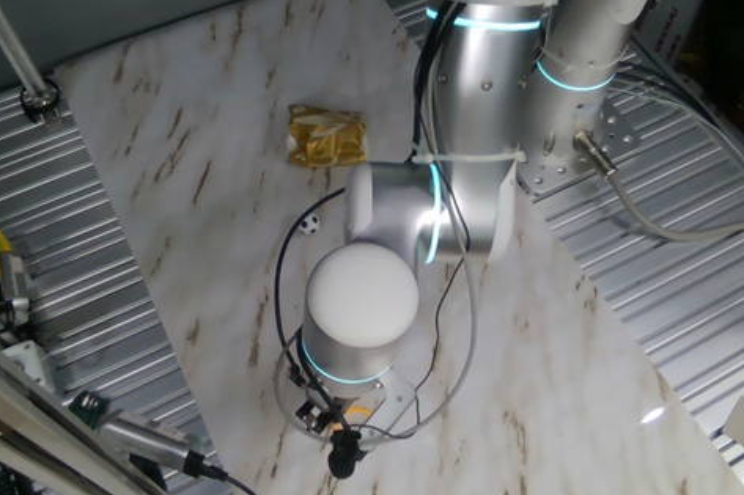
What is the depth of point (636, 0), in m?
0.945
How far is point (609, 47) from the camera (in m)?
1.018
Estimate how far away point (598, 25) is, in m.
0.977
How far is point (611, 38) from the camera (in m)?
1.000
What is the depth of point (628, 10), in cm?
95.6
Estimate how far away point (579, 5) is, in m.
0.969
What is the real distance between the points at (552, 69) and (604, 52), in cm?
8.1
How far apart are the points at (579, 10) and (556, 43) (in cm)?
7.0
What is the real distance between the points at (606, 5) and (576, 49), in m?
0.089
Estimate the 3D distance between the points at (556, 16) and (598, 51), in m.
0.077
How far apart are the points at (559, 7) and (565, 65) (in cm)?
8.5
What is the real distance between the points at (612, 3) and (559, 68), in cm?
14.5
